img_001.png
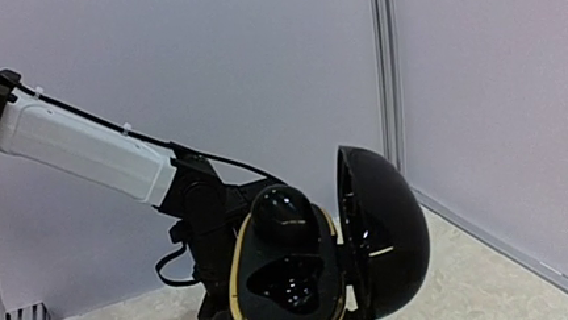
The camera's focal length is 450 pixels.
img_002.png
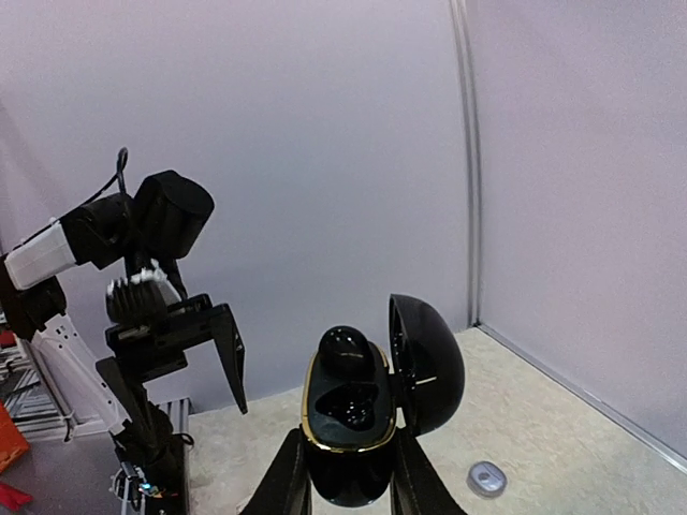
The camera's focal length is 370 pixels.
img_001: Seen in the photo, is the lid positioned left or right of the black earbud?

right

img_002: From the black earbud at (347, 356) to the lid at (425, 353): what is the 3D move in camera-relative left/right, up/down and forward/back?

right 2.0 cm, up 0.2 cm, back 0.7 cm

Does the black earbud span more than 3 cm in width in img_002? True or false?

false

